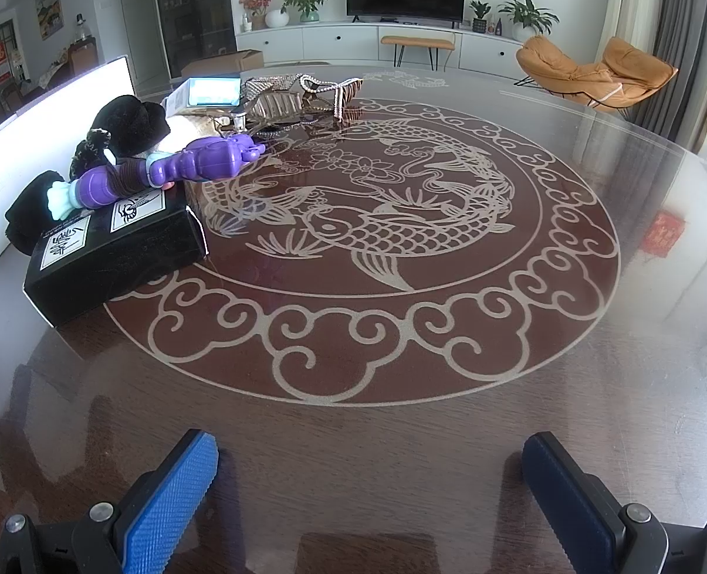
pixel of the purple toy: (168, 169)
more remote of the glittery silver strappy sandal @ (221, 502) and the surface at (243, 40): Glittery silver strappy sandal not found.
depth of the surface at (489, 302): 14.7 cm.
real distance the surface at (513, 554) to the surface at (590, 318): 10.9 cm.
